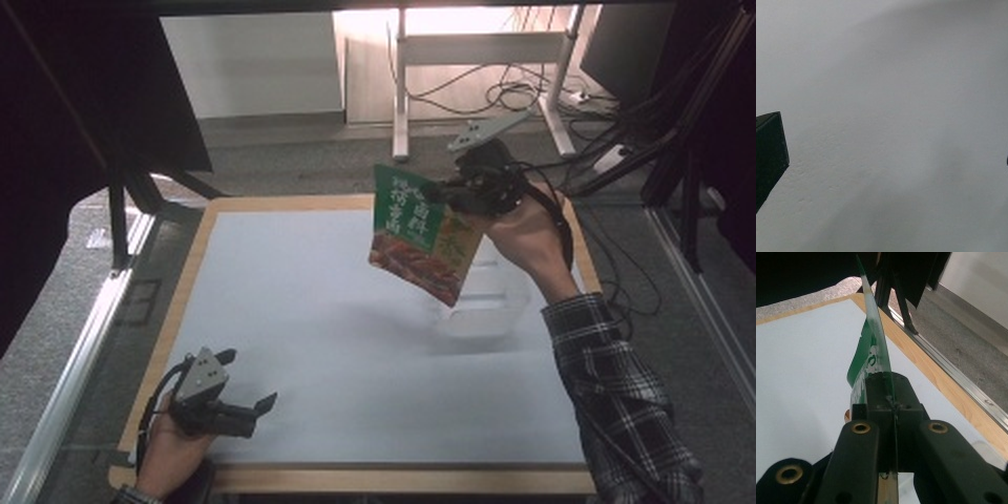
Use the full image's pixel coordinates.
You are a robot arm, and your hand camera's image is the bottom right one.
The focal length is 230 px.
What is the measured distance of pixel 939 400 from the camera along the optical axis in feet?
1.47

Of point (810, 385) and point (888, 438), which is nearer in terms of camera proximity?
point (888, 438)

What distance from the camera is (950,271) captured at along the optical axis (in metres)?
1.67

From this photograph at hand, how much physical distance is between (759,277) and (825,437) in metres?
0.56

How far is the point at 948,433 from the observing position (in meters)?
0.07

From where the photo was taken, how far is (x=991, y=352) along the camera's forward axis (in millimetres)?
1519

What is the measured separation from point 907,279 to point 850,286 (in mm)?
505

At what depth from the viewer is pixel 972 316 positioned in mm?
1700

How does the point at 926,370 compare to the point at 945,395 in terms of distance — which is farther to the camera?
the point at 926,370

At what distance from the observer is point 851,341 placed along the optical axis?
0.50 meters

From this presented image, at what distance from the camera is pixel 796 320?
0.51 m

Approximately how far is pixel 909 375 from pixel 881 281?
1190mm

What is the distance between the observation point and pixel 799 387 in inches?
16.15

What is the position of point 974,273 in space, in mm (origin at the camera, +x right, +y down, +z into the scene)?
(614, -694, 1556)

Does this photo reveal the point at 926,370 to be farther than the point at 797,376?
Yes

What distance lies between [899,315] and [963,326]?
44.9 centimetres

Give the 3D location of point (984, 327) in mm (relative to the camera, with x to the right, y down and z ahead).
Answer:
(719, -360, 1664)
